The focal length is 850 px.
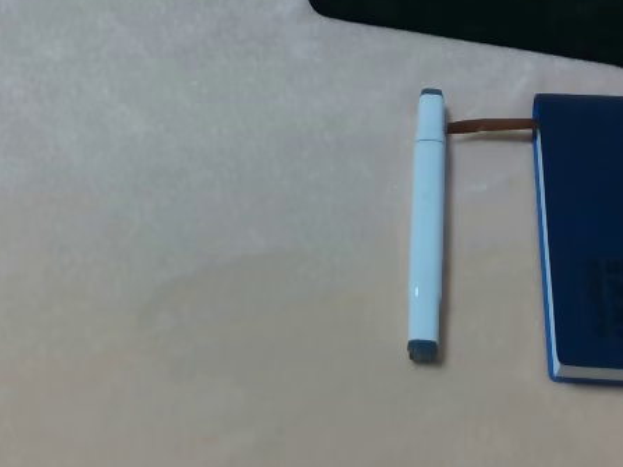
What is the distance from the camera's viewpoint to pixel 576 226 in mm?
393

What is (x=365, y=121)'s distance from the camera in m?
0.446

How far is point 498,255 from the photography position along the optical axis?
40.1cm

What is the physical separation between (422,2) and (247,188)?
15.9cm

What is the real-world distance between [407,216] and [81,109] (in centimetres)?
18.5

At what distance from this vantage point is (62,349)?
0.381 meters

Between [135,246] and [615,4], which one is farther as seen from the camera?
[615,4]

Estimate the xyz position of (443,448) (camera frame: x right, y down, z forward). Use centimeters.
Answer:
(5.5, 8.9, 35.3)

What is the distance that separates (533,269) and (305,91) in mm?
154

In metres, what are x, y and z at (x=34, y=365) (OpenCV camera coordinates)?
(-0.124, 0.059, 0.377)

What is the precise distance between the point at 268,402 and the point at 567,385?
12.8 cm

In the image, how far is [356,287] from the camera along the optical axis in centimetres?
39.4

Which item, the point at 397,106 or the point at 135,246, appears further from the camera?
the point at 397,106

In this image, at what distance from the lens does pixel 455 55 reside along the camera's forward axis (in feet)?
1.540

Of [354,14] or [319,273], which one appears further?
[354,14]

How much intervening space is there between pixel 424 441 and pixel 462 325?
0.057 meters

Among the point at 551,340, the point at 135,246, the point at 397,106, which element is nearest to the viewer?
the point at 551,340

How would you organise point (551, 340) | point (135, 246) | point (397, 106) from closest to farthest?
1. point (551, 340)
2. point (135, 246)
3. point (397, 106)

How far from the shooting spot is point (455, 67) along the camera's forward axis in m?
0.465

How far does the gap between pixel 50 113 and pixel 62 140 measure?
0.065 feet

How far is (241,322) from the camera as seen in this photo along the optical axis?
0.386 meters

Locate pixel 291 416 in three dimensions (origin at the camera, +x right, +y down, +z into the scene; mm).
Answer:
(-8, 78, 362)

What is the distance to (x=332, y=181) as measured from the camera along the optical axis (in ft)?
1.400
